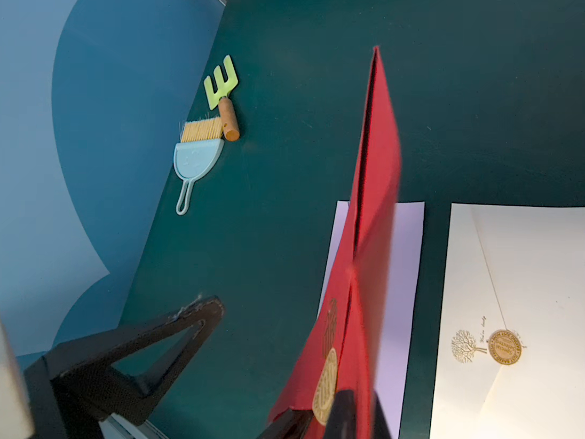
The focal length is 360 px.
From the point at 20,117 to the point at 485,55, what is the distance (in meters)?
0.62

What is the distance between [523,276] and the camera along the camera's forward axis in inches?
11.05

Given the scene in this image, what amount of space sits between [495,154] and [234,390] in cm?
38.4

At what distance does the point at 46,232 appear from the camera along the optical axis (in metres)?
0.60

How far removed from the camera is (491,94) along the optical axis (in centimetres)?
34.0

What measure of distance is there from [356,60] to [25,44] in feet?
1.52

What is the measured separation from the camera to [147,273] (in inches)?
25.16

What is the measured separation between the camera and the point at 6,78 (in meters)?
0.55

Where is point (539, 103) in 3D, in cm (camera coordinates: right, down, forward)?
(23.5, -10.3, 30.8)

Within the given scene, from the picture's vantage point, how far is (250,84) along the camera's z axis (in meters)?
0.61

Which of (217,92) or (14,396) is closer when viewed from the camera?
(14,396)

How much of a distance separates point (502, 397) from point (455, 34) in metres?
0.35

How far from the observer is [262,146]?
0.54 m

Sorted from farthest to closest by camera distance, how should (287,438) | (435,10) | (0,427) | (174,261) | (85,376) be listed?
(174,261)
(435,10)
(85,376)
(287,438)
(0,427)

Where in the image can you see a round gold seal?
(324, 393)

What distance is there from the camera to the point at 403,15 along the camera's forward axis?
1.450 feet

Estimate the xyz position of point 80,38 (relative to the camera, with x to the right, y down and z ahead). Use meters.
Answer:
(-0.320, -0.261, 0.598)

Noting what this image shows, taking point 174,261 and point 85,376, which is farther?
point 174,261
